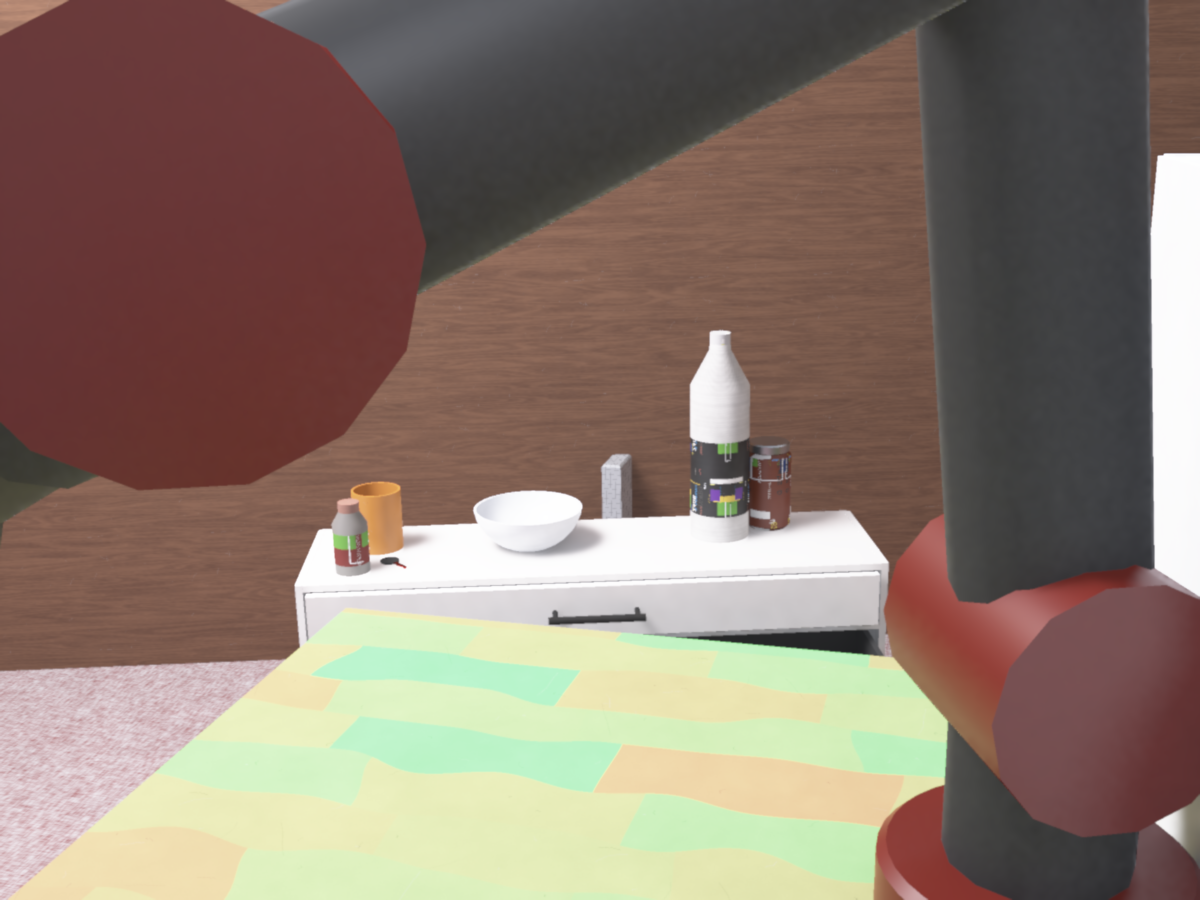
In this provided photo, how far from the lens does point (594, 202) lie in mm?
2548

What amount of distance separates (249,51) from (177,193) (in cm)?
3.0

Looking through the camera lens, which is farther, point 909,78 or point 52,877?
point 909,78

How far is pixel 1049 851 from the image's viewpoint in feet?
1.672

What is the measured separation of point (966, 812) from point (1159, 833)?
0.097m

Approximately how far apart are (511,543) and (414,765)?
4.171 ft

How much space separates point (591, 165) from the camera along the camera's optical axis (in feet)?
1.098

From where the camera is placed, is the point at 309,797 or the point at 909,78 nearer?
the point at 309,797

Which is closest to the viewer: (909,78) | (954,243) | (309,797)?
(954,243)

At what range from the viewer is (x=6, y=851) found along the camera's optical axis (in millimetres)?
2096

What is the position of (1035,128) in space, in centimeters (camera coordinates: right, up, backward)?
(14.0, 10.3, -43.5)

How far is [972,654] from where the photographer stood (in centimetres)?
49.0

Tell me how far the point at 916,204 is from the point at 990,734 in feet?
7.334

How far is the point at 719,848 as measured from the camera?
2.037 feet

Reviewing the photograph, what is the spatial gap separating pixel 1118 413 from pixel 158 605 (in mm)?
2512

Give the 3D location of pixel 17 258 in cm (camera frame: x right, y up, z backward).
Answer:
(-11.1, 3.7, -25.8)

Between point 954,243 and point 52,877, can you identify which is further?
point 52,877

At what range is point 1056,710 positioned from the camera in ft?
1.547

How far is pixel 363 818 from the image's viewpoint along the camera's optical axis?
0.652m

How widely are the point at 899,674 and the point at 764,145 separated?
1.885 m

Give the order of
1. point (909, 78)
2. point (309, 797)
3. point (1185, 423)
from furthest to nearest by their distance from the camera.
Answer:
point (909, 78) → point (309, 797) → point (1185, 423)

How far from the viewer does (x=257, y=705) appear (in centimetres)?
77.1

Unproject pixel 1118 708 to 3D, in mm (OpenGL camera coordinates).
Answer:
(182, -91, -475)
